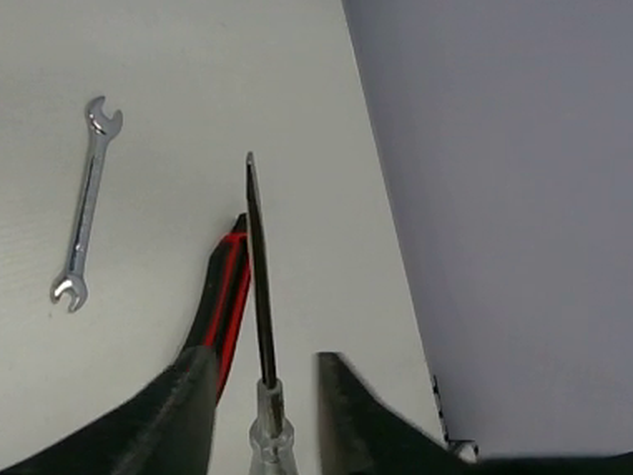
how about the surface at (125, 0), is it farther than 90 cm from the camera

no

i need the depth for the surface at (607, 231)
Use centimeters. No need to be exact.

61 cm

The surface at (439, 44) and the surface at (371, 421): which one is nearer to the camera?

the surface at (371, 421)

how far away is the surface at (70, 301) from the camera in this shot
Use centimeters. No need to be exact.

37 cm

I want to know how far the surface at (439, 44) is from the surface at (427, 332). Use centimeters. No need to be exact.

31 cm

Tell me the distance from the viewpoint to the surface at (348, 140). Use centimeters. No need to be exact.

62 cm

